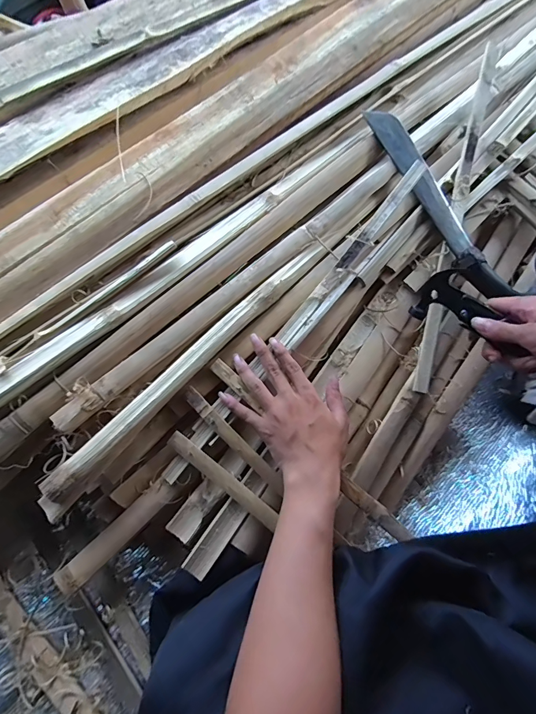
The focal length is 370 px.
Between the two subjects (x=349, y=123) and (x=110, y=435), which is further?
(x=349, y=123)

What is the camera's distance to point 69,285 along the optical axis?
45.8 cm

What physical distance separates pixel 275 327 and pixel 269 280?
65mm

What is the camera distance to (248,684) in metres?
0.281

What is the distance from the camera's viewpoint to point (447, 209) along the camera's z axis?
520 millimetres

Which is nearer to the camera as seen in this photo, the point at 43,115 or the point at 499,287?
the point at 499,287

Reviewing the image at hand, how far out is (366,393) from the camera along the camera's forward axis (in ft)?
1.632

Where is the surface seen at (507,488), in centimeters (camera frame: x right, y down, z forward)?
(31.8, 17.5, 49.6)

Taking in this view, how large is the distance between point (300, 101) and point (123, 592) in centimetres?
71.4

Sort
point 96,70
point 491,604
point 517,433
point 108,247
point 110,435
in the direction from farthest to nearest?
point 96,70
point 517,433
point 108,247
point 110,435
point 491,604

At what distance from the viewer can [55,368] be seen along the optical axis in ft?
1.413

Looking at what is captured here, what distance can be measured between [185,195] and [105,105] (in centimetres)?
20.3

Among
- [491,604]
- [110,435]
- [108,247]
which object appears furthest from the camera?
[108,247]

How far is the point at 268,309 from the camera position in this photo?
488 mm

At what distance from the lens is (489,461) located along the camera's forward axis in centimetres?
52.0

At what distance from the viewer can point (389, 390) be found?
0.513 metres

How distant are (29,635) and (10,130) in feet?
2.220

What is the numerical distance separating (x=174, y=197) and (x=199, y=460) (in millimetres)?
349

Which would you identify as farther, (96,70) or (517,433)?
(96,70)

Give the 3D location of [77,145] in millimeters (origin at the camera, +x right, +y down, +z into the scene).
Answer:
(-284, -317, 556)

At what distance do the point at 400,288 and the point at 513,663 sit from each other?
40.9 centimetres

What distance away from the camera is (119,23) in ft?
2.007

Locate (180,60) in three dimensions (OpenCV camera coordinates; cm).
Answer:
(-13.7, -46.6, 58.6)
